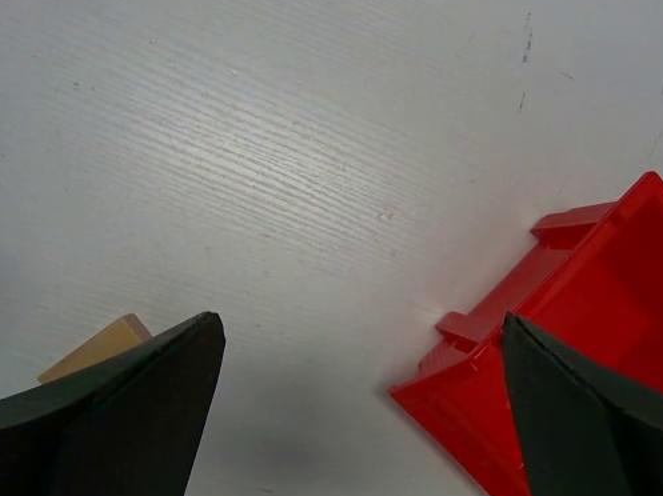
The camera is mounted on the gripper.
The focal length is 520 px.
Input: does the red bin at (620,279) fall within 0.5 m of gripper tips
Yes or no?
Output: yes
